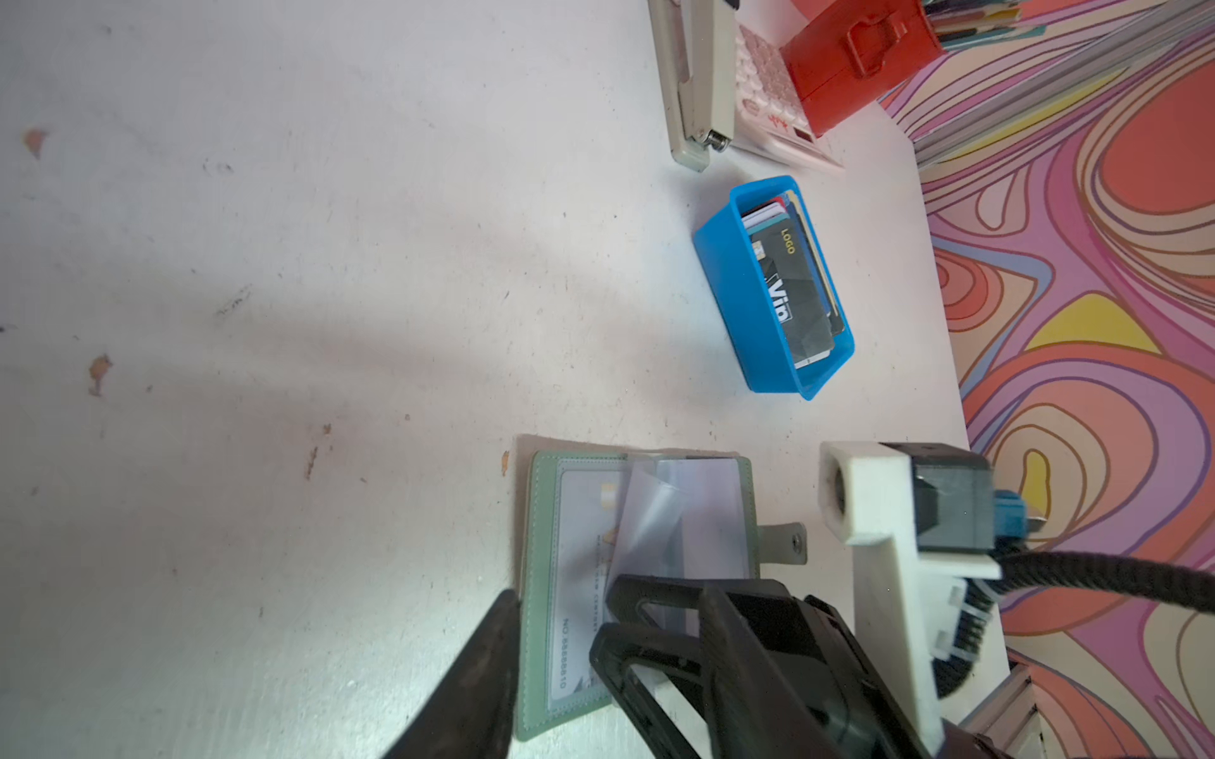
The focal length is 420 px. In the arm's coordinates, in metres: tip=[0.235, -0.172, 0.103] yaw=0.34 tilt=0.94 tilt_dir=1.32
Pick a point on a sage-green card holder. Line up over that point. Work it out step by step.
Sage-green card holder: at (545, 579)
Going straight down, the gripper lands at: (461, 567)
Error right in the image ~ 0.032 m
Error up in the image ~ -0.006 m
Image right, in the arm's axes = (cos(yaw), sin(yaw)) = (cos(0.34), sin(0.34)) = (0.943, 0.333)
Image up, in the arm's axes = (-sin(yaw), cos(yaw)) = (-0.333, 0.943)
Move = error right * image right + error up * image up = 0.032 * (0.943, 0.333) + (-0.006) * (-0.333, 0.943) = (0.032, 0.005) m
Goal = tip + move = (0.235, -0.172) + (0.032, 0.005) = (0.267, -0.167) m
Length of the move = sqrt(0.032**2 + 0.005**2) = 0.032 m
Lined up before moving (within 0.02 m)? 0.032 >= 0.02, so no
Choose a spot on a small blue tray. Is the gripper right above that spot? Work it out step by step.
Small blue tray: at (726, 290)
Going straight down, the gripper lands at: (461, 567)
Error right in the image ~ 0.153 m
Error up in the image ~ 0.147 m
Image right, in the arm's axes = (cos(yaw), sin(yaw)) = (cos(0.34), sin(0.34)) = (0.943, 0.333)
Image up, in the arm's axes = (-sin(yaw), cos(yaw)) = (-0.333, 0.943)
Move = error right * image right + error up * image up = 0.153 * (0.943, 0.333) + 0.147 * (-0.333, 0.943) = (0.095, 0.190) m
Goal = tip + move = (0.235, -0.172) + (0.095, 0.190) = (0.330, 0.018) m
Length of the move = sqrt(0.095**2 + 0.190**2) = 0.212 m
Lined up (within 0.02 m)? 0.212 >= 0.02, so no
